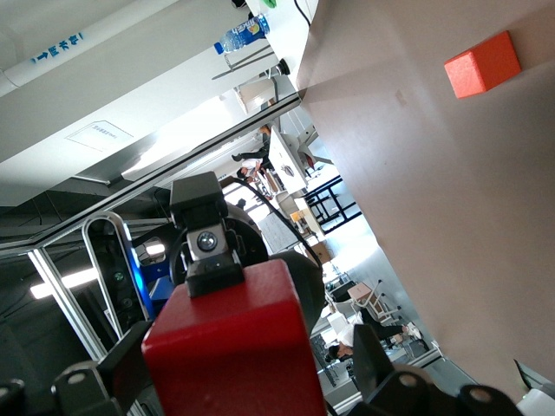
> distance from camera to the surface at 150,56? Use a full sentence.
The surface at 150,56 lies at roughly 240.1 cm from the camera.
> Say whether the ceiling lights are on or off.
They're on.
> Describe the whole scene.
This is a tilted view of an indoor workspace, with a large red object in front among dark mechanical parts and an orange-red block on a plain brownish surface. Behind a metal frame are desks, chairs, people and lit ceiling lights. A plastic bottle with a blue label is near the top.
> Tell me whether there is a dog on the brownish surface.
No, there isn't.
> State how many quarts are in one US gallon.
Four quarts
